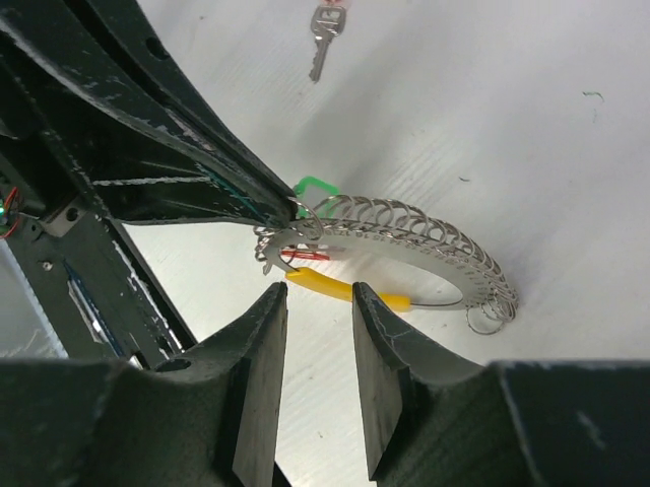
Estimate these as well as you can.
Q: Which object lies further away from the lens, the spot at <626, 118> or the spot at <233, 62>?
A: the spot at <233, 62>
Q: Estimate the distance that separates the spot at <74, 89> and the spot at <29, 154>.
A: about 5.0cm
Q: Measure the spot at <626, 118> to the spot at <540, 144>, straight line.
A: about 4.1cm
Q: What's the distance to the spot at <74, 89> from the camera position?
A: about 12.2cm
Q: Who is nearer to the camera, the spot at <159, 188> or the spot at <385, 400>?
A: the spot at <385, 400>
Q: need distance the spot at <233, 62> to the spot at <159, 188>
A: about 17.6cm
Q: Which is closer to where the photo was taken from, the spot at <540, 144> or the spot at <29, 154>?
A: the spot at <29, 154>
